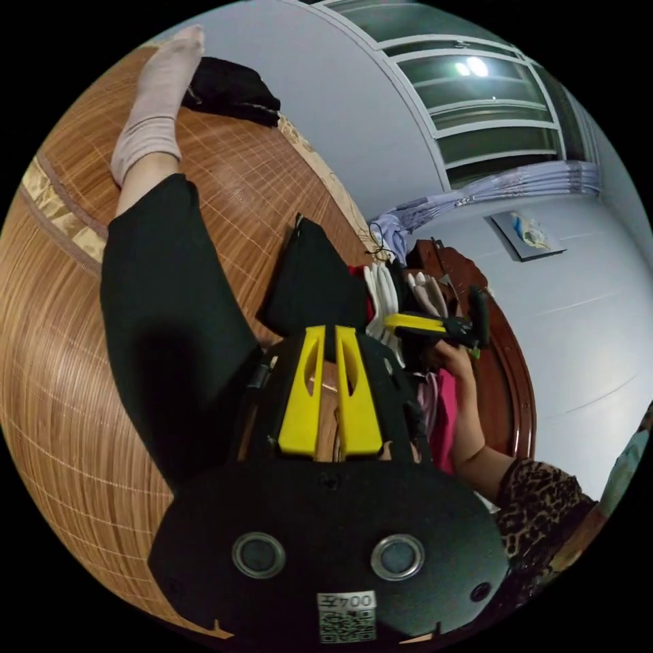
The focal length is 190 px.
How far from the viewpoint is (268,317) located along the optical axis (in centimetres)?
25.6

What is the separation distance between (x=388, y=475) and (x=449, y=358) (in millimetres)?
360

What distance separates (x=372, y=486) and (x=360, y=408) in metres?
0.034

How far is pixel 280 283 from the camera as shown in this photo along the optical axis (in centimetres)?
27.6

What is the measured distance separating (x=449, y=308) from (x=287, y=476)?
51.8cm

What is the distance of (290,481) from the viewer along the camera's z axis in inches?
1.74

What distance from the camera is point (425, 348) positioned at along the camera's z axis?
37.1cm

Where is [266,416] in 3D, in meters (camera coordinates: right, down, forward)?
(-0.025, 0.033, 0.069)

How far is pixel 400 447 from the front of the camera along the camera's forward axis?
6.0cm

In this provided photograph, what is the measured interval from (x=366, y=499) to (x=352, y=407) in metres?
0.038

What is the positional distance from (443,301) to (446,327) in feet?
0.440

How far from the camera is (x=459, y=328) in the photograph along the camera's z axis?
13.78 inches

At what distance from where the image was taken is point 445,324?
0.348 m

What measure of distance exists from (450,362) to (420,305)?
195 mm

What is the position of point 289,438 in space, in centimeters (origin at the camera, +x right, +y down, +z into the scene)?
(-1.5, 3.9, 6.3)

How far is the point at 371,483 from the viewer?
4.4cm

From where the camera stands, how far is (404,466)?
48 millimetres

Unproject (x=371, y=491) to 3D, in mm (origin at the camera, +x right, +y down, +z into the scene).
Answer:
(11, 44, 42)
